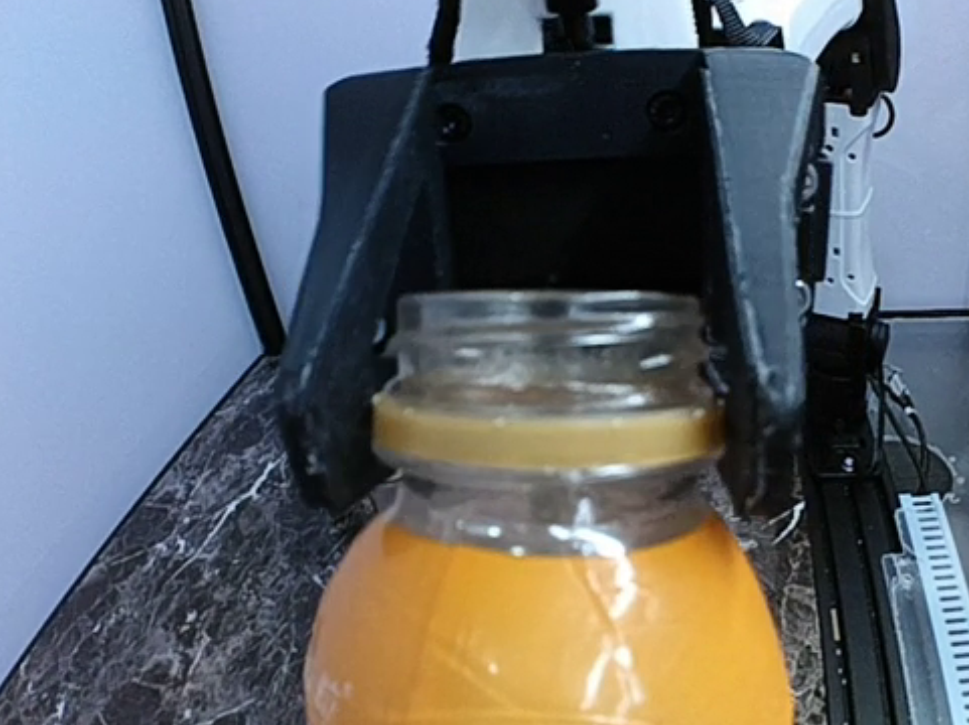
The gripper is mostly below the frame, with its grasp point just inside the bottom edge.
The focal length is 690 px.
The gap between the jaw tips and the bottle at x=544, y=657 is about 4.5 cm.
